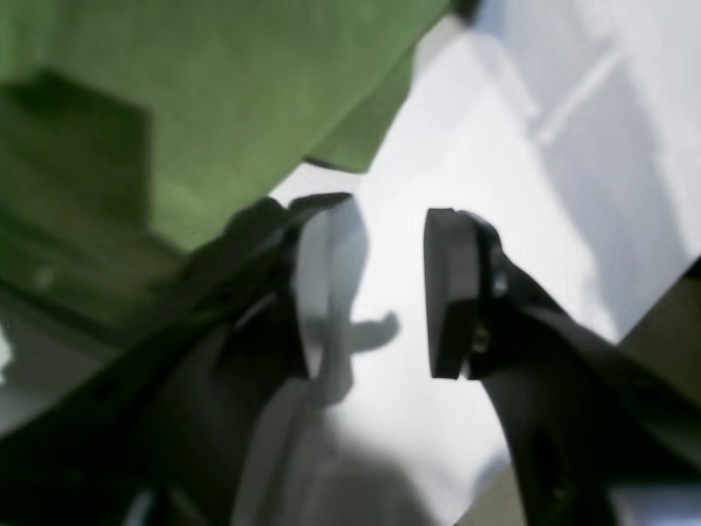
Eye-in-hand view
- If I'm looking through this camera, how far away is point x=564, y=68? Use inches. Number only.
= 7.8
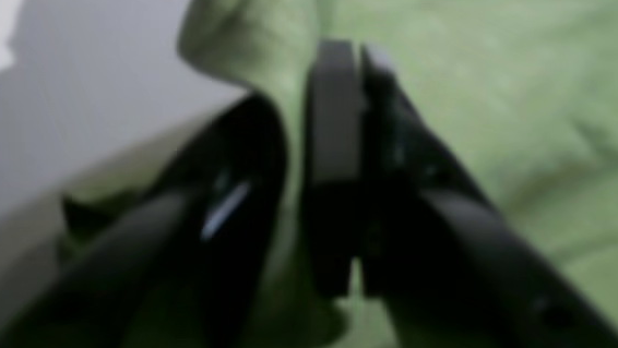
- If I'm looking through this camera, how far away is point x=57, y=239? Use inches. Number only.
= 6.8
